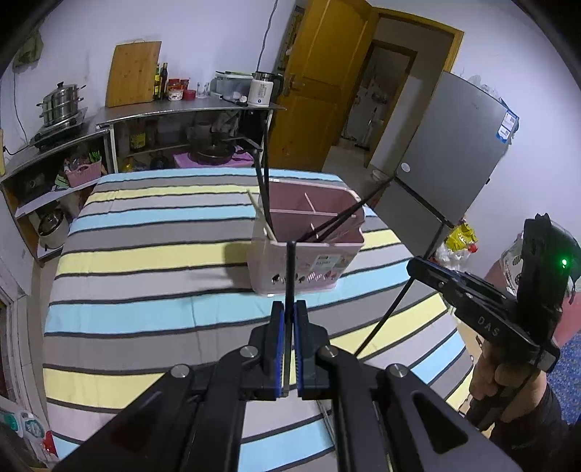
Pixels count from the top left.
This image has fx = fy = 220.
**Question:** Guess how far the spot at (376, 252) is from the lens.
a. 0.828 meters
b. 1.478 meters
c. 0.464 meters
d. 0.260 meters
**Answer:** c

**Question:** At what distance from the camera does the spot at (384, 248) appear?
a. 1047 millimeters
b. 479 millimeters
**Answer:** b

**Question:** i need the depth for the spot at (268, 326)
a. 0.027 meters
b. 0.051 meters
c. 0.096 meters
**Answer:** c

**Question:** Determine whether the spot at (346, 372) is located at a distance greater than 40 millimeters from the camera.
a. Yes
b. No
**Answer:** a

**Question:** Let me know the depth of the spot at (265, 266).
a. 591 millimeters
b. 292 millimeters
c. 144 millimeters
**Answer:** b

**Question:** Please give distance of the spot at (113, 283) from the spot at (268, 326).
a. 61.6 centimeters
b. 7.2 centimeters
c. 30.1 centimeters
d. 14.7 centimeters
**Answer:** c

